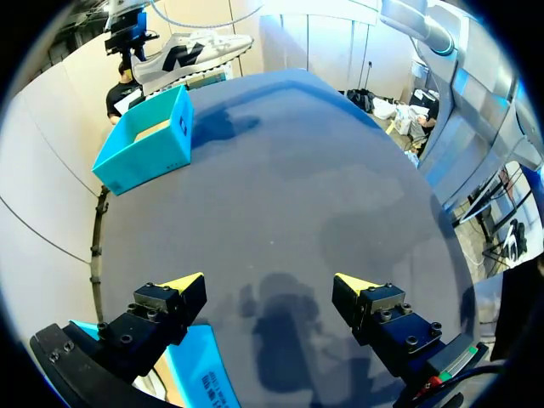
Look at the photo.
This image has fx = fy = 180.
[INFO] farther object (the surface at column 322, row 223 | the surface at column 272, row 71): the surface at column 272, row 71
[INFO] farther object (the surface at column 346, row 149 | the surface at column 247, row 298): the surface at column 346, row 149
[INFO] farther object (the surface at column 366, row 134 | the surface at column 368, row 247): the surface at column 366, row 134
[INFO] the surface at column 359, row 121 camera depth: 21 in
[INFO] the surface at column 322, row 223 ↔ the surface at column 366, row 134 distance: 14 in
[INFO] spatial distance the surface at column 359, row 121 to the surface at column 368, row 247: 18 in
